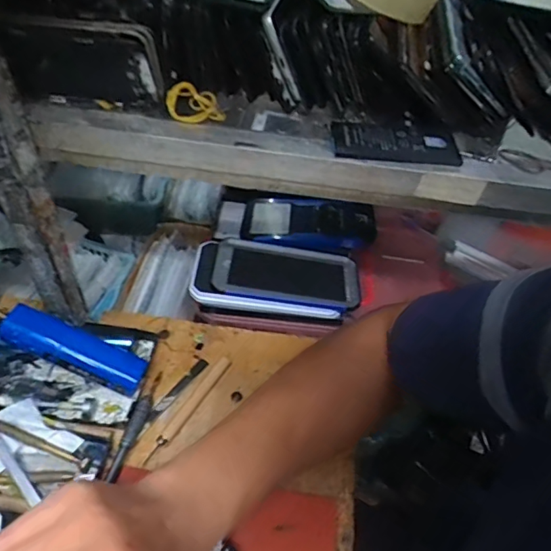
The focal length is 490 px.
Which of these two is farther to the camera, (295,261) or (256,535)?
(295,261)

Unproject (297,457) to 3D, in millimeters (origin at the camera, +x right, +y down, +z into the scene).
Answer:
(16, 133, 359)

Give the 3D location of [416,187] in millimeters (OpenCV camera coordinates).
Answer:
(109, -68, 380)

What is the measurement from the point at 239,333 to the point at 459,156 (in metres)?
0.288

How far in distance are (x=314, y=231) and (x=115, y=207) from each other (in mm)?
364

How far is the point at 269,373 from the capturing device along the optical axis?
19.71 inches

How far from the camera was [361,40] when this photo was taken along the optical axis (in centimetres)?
38.3

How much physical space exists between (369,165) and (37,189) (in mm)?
273

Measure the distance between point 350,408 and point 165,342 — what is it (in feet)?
0.749

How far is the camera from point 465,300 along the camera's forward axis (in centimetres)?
35.9

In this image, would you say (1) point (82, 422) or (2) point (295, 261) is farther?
(2) point (295, 261)

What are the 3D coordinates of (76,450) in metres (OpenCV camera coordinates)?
(-0.175, 0.153, 0.431)

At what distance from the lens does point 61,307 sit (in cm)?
49.9

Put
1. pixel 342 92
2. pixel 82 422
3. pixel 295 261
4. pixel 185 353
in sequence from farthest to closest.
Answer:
1. pixel 295 261
2. pixel 185 353
3. pixel 82 422
4. pixel 342 92

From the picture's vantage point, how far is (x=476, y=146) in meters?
0.392

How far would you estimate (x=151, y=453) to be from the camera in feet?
1.445

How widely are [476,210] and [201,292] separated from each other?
30.7 centimetres

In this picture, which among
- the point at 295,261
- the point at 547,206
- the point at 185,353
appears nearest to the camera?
the point at 547,206

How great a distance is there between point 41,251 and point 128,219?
37.2 centimetres

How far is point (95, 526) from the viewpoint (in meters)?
0.237

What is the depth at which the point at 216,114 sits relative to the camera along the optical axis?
0.404m

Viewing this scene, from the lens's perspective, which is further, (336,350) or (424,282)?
(424,282)

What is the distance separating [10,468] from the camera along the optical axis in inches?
16.26
